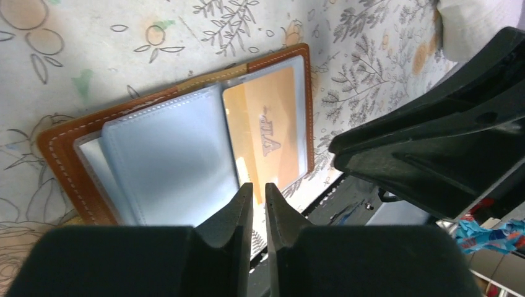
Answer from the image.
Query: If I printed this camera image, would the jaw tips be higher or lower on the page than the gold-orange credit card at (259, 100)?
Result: lower
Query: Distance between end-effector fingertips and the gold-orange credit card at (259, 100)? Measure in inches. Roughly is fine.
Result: 2
